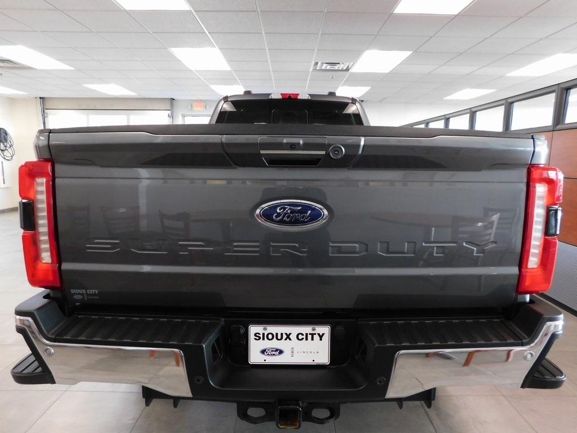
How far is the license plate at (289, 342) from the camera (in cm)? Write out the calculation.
Endpoints: (248, 344), (330, 344)
Real span ≈ 30.8 cm
Span in the image = 330 − 248 = 82 px
Focal length ≈ 380 px
Depth = focal length × real span / span in the image = 380 × 30.8 / 82 = 142.7 cm
